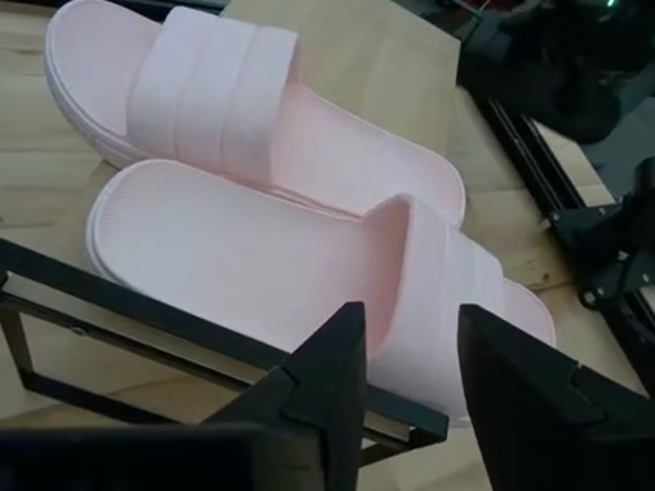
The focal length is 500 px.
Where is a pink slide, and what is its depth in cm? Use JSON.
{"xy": [181, 91], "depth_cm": 24.1}
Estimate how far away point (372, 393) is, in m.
0.220
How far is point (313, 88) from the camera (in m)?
0.364
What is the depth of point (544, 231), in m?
0.653
